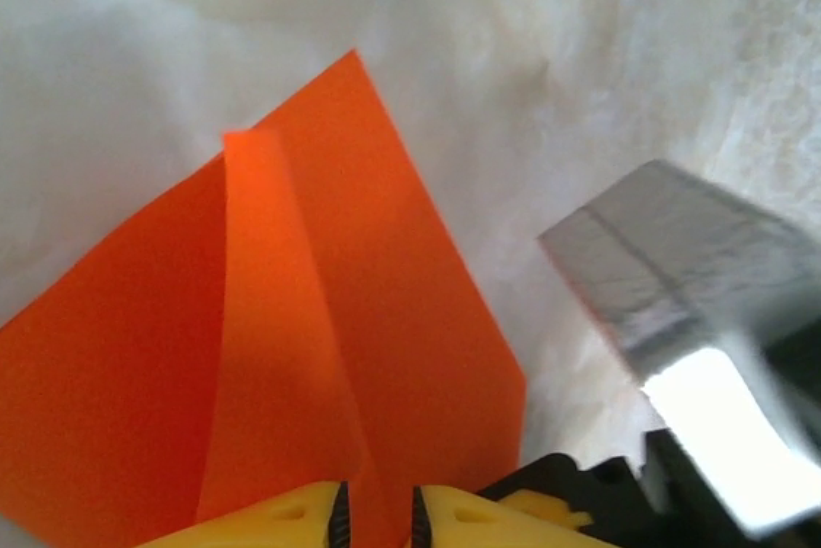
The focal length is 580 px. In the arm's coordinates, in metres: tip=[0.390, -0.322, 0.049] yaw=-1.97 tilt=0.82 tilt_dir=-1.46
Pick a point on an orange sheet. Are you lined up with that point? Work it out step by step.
Orange sheet: pixel (281, 330)
Going straight down, the gripper lands at: (291, 467)
Offset right in the image ~ -0.002 m
Offset up in the image ~ 0.027 m
Image right, in the arm's axes = (cos(yaw), sin(yaw)) = (cos(-1.97), sin(-1.97)) = (-0.389, -0.921)
Image up, in the arm's axes = (-sin(yaw), cos(yaw)) = (0.921, -0.389)
Move = offset right * image right + offset up * image up = -0.002 * (-0.389, -0.921) + 0.027 * (0.921, -0.389) = (0.026, -0.009) m
Goal = tip + move = (0.390, -0.322) + (0.026, -0.009) = (0.416, -0.331) m
Distance to move = sqrt(0.026**2 + (-0.009)**2) = 0.028 m
Lined up (within 0.02 m)? 0.028 >= 0.02, so no
